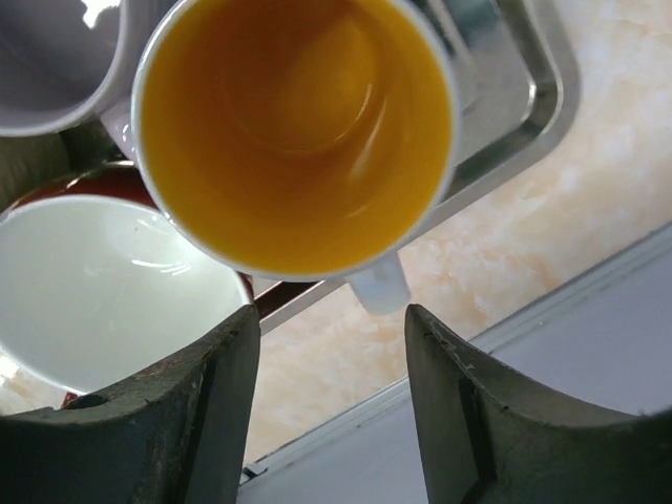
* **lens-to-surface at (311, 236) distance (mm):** 158
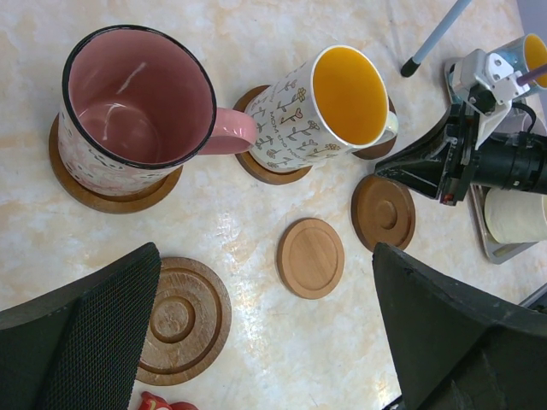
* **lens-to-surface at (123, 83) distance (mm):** 273
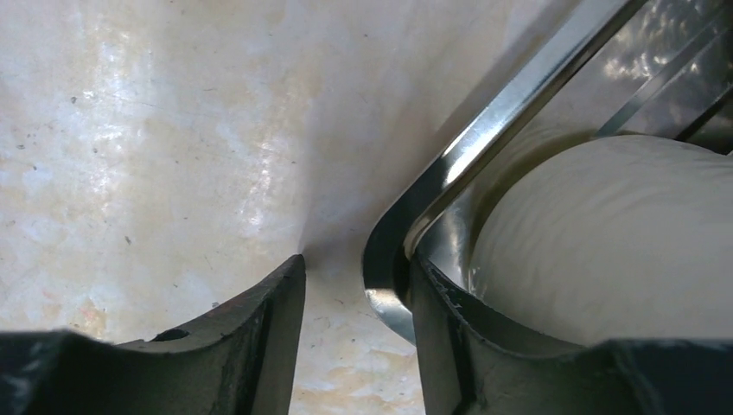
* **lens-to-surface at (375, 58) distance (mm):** 125
